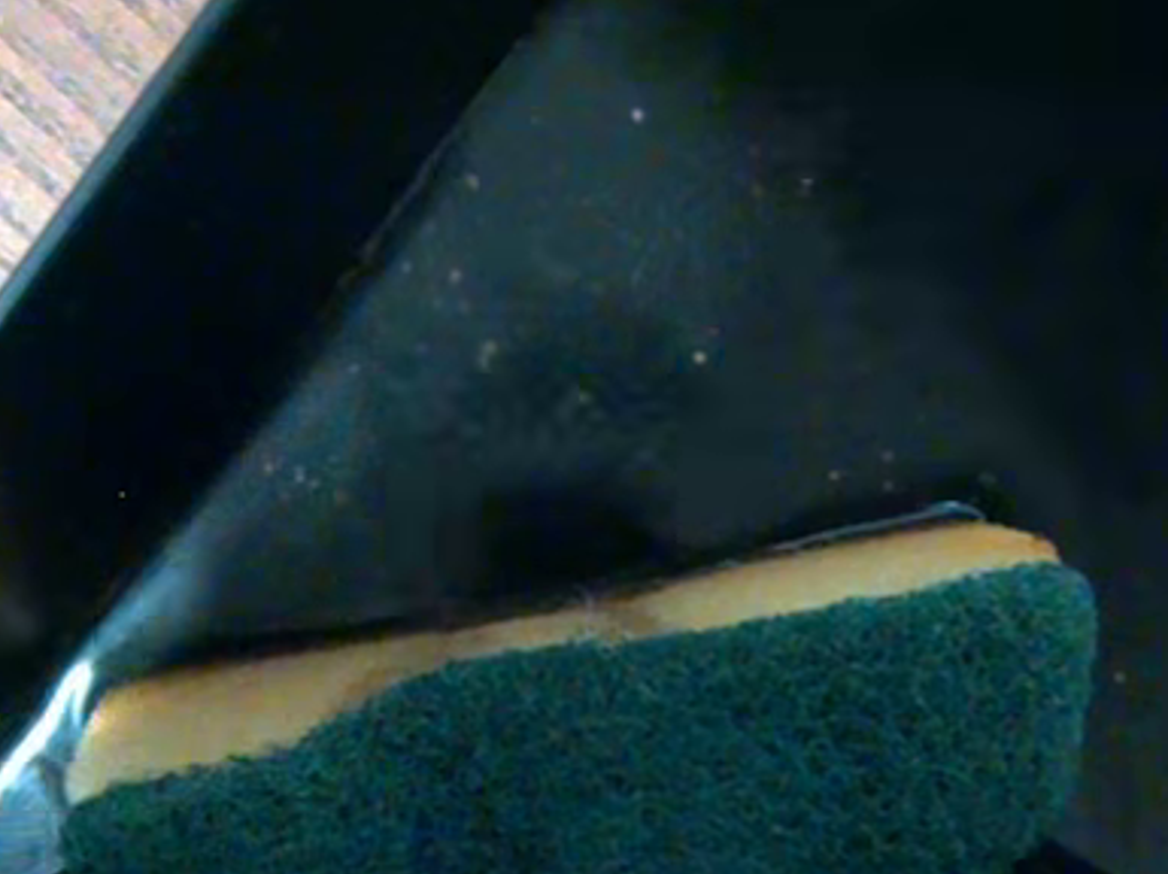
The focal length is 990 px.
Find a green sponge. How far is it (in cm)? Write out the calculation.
Pixel: (623, 860)
Edges: (68, 826), (1054, 819)
Size in the image = sqrt((1054 - 68)^2 + (826 - 819)^2) = 986 px
True size ≈ 8.0 cm
Depth = focal length * true size / size in the image = 990 * 8.0 / 986 = 8.0 cm
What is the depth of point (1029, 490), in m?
0.108
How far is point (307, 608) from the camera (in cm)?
10.4
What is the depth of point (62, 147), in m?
0.099
